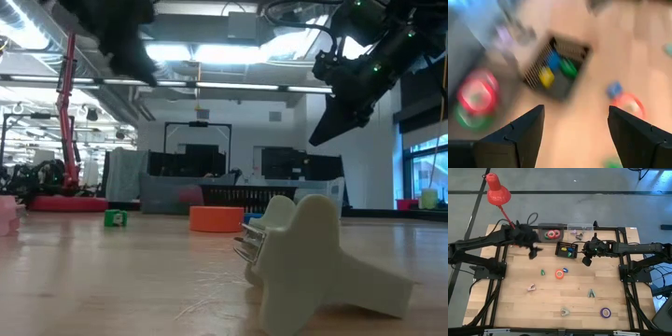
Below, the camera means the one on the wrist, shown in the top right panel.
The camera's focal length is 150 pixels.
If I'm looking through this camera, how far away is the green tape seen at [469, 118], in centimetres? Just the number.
29.8
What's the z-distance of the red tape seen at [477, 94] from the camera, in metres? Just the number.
0.294
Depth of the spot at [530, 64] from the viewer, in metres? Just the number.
0.331
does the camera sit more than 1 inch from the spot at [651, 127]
yes
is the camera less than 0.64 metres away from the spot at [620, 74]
yes
